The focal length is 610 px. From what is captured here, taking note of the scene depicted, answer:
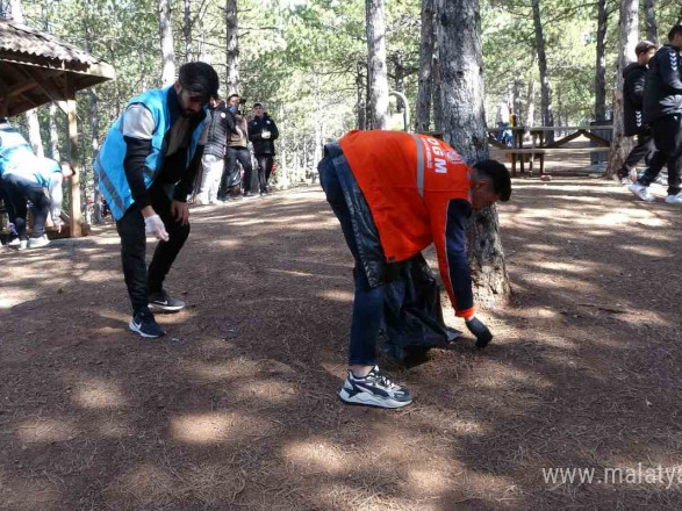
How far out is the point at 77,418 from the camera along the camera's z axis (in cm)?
294

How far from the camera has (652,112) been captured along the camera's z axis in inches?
256

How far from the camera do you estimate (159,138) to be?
3528mm

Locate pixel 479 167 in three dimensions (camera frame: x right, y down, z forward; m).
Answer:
(0.70, -0.44, 3.09)

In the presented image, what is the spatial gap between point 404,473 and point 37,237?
21.6 feet

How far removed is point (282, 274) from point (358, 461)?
100 inches

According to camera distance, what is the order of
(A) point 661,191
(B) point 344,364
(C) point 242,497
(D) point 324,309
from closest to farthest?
(C) point 242,497
(B) point 344,364
(D) point 324,309
(A) point 661,191

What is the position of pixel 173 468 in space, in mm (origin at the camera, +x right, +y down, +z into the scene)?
(-695, 886, 2552)

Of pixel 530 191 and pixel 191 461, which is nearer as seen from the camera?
pixel 191 461

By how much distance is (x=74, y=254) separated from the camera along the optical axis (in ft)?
21.2

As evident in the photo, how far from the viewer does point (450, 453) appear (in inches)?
103

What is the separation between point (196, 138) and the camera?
3.81m

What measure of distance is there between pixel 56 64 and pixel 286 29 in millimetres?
12204

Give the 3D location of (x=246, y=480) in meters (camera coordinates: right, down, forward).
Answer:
(-0.38, 0.91, 2.48)

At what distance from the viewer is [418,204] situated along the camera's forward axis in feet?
9.68

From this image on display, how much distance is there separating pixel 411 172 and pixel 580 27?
107ft

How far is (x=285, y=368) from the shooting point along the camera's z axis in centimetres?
342

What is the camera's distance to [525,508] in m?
2.31

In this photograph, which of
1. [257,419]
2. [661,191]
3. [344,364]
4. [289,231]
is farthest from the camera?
[661,191]

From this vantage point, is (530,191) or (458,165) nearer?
(458,165)

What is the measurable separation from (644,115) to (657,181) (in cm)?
261

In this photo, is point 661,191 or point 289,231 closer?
point 289,231

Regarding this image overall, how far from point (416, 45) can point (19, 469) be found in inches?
907
